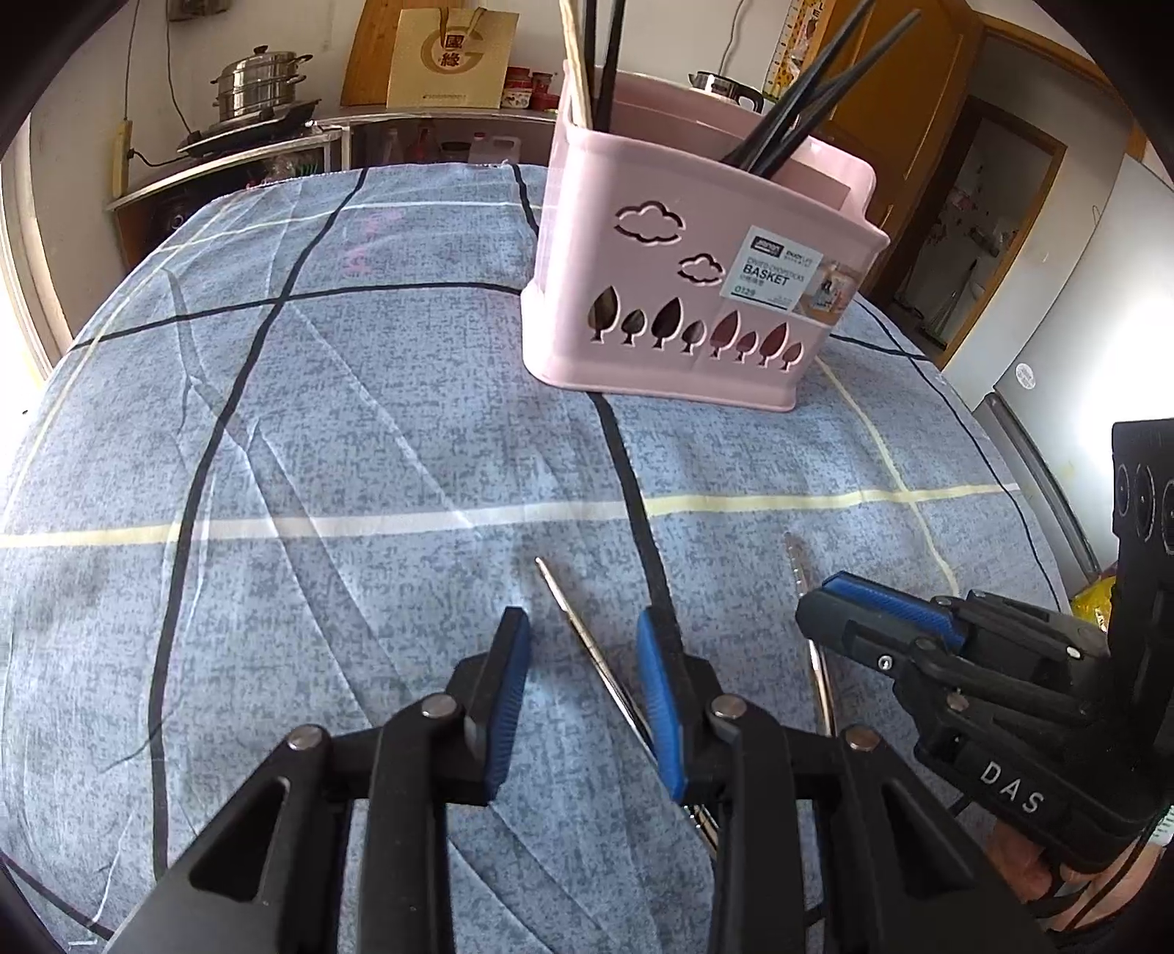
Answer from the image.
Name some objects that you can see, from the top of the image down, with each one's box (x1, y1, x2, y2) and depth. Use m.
1. pink plastic basket: [522, 73, 888, 410]; 0.153 m
2. metal chopstick: [784, 532, 837, 737]; 0.133 m
3. metal chopstick: [535, 557, 719, 857]; 0.100 m

